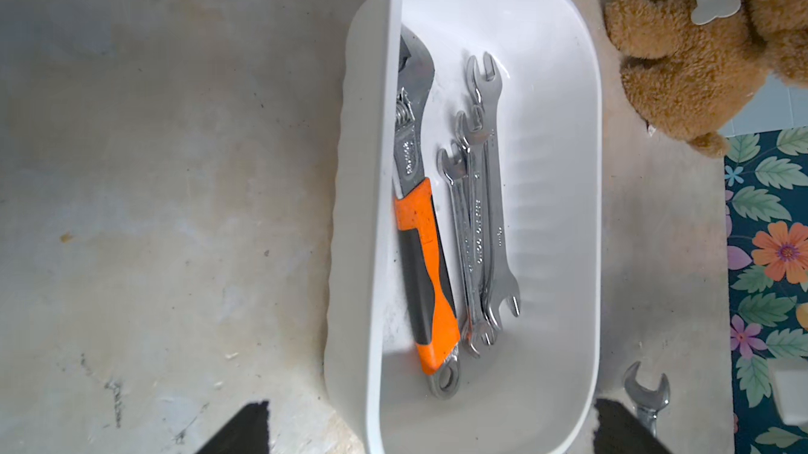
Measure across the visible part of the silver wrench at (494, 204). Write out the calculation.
Physical span ≈ 14.8 cm
Edges: (483, 68), (503, 300)
Span in pixels = √((503 - 483)² + (300 - 68)²) = 233 px
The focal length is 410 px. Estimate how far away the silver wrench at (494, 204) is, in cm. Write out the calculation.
Depth = focal length × physical span / span in pixels = 410 × 14.8 / 233 = 26.0 cm
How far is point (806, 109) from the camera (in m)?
0.43
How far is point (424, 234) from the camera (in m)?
0.22
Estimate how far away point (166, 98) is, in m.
0.16
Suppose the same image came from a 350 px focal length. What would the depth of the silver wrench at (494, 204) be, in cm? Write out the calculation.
Depth = focal length × physical span / span in pixels = 350 × 14.8 / 233 = 22.2 cm
